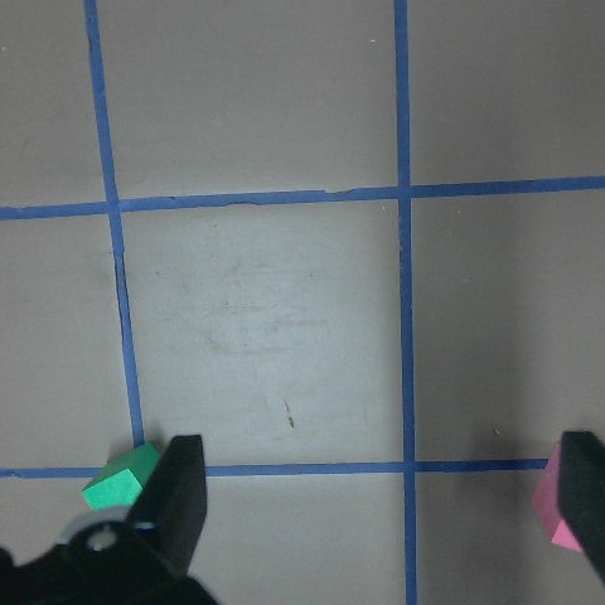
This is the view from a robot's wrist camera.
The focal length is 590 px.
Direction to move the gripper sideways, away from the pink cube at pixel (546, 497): left.
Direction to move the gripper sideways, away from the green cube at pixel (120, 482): right.
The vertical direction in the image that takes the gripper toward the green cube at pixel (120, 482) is down.
